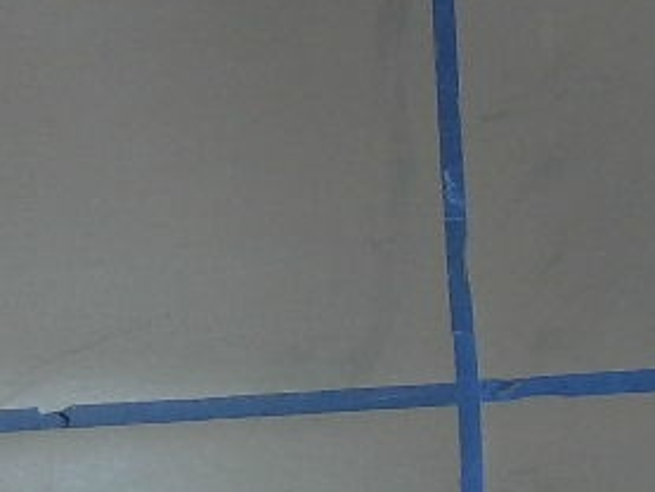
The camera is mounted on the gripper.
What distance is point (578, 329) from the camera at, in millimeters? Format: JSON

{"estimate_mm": 477}

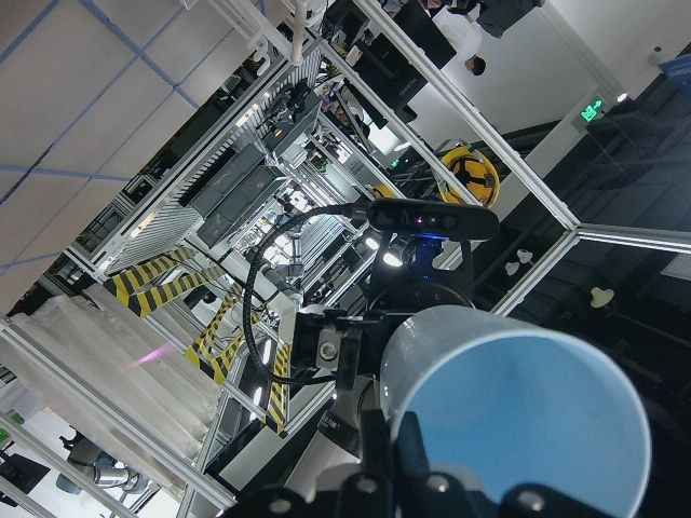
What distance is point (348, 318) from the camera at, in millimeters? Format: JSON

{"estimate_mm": 256}

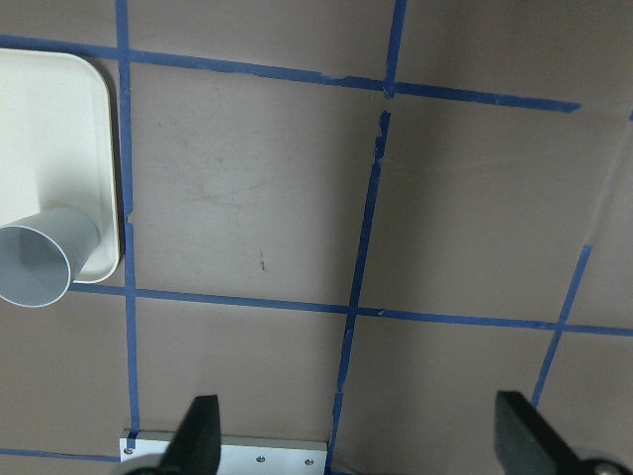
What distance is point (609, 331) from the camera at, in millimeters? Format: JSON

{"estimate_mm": 531}

